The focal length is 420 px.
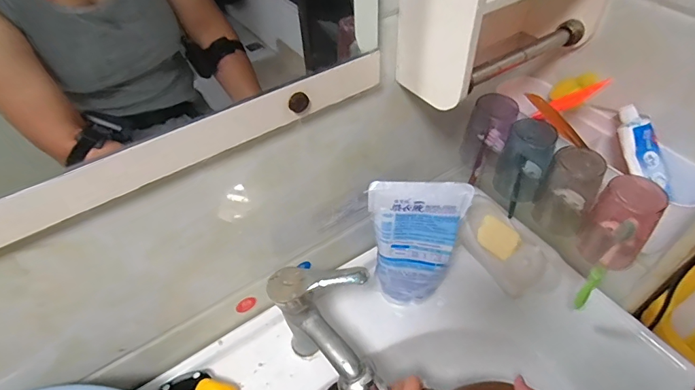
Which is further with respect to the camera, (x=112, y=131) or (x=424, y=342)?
(x=112, y=131)

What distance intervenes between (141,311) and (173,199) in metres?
0.175

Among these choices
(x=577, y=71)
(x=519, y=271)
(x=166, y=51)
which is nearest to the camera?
(x=577, y=71)

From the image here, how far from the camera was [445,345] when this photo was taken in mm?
635

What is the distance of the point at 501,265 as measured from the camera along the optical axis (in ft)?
2.130

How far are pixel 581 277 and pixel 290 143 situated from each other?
1.651ft

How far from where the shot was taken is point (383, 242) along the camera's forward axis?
570mm

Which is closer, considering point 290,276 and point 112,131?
point 290,276

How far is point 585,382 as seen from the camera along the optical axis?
0.579m

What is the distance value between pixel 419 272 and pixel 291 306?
0.195 meters

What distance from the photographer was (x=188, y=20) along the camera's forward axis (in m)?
0.823

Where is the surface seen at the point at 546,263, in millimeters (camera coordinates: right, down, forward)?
(306, 106, 650)

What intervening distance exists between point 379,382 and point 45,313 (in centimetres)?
35.3

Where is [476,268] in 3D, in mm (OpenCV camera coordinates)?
(206, 117, 675)

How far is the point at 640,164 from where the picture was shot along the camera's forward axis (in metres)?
0.474

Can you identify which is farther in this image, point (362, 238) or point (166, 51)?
point (166, 51)

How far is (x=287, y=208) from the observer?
51.4cm

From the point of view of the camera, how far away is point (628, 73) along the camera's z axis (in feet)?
1.614

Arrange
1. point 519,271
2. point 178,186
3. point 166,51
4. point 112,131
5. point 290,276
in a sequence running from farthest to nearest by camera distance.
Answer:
point 166,51, point 112,131, point 519,271, point 290,276, point 178,186

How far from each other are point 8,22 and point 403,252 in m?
0.651

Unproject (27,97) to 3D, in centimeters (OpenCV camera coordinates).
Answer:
(-47.2, -14.4, 62.3)

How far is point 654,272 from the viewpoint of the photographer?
55.4cm

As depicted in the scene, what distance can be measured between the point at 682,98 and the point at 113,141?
0.790 meters
